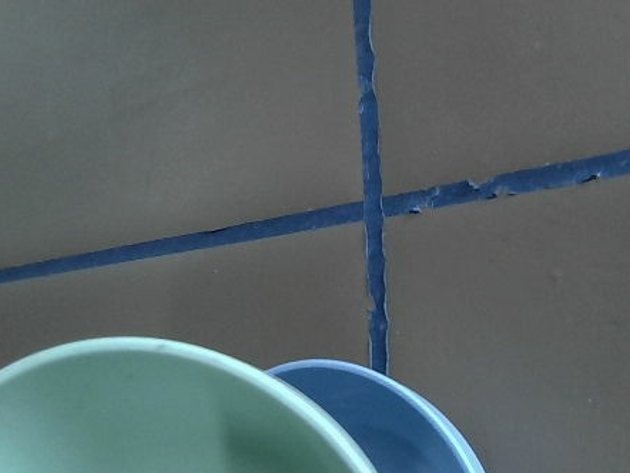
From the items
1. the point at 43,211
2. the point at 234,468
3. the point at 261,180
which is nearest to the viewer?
the point at 234,468

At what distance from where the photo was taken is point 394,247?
291mm

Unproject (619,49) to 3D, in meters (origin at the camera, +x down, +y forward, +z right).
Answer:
(-0.073, 0.253, 0.119)

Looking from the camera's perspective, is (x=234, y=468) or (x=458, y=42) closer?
(x=234, y=468)

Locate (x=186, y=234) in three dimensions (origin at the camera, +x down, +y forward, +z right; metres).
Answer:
(-0.001, 0.361, -0.069)

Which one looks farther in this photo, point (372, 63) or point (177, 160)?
point (177, 160)

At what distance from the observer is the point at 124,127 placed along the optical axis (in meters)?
0.402

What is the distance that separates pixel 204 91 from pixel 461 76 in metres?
0.149

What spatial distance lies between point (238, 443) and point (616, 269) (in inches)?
6.01

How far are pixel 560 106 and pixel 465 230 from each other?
62 millimetres

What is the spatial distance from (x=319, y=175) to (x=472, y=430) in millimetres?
138

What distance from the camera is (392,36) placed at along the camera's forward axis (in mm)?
311

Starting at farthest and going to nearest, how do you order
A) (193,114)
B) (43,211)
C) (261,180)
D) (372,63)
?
(43,211)
(193,114)
(261,180)
(372,63)

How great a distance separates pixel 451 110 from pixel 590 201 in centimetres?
7.4

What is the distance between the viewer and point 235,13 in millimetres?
368

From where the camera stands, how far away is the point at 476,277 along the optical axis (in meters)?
0.269

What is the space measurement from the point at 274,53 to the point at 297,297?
128mm

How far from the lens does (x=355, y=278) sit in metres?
0.299

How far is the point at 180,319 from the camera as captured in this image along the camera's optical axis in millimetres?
353

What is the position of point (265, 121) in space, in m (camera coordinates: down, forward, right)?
(-0.059, 0.343, -0.025)

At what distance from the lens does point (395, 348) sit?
11.13 inches

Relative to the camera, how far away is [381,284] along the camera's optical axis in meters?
0.292

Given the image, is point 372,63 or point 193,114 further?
point 193,114
